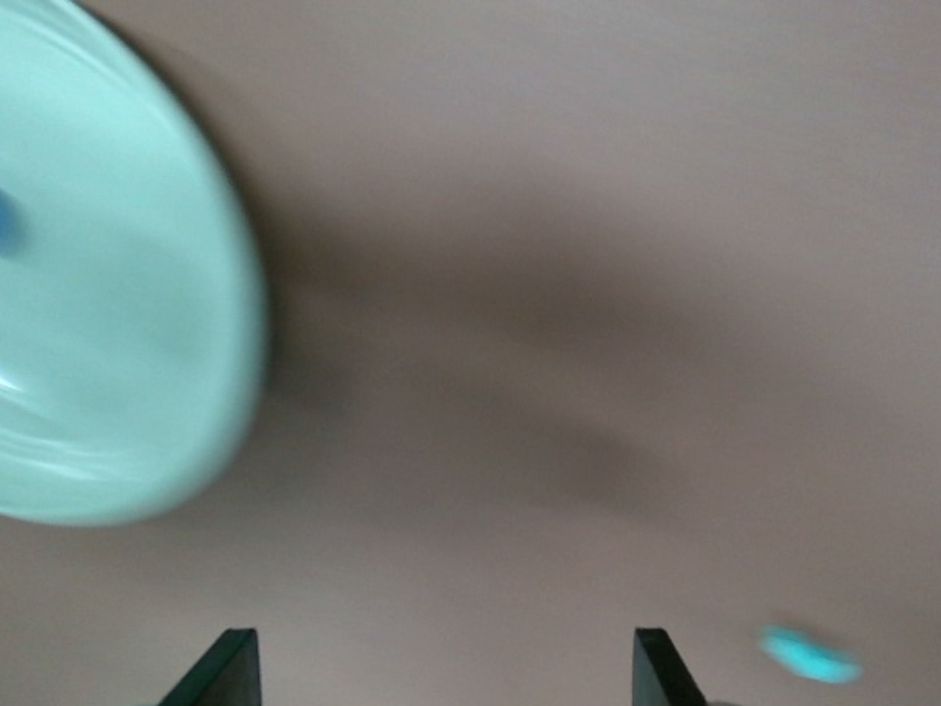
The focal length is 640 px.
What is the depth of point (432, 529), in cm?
27.1
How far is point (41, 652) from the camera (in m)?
0.33
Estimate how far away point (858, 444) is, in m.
0.23
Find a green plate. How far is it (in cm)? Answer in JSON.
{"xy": [112, 312], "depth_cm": 23.9}
